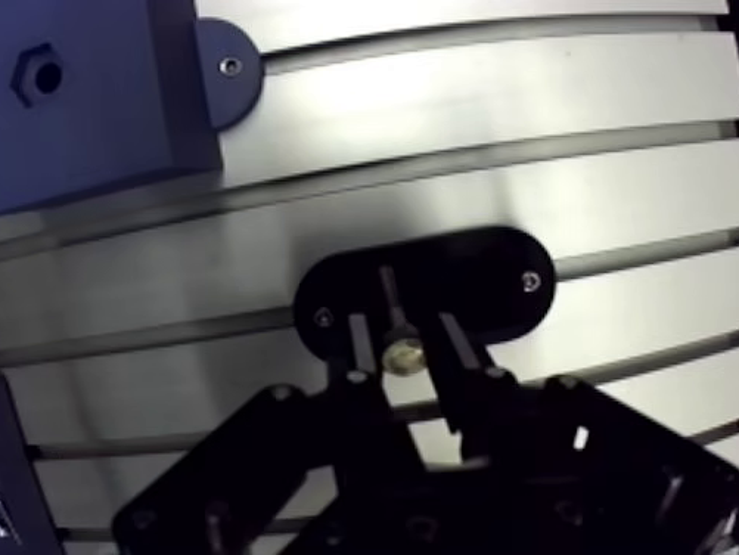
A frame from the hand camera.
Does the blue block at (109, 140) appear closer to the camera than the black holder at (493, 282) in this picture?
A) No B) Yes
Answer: B)
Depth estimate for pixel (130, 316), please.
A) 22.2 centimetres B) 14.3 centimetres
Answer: A)
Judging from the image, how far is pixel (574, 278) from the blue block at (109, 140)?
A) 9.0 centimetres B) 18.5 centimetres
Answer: B)
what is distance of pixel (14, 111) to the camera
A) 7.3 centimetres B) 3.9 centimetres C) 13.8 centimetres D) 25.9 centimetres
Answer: C)
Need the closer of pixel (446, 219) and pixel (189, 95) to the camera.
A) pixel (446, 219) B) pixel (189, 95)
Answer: B)
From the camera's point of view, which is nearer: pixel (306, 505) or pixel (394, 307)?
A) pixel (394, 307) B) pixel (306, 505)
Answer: A)
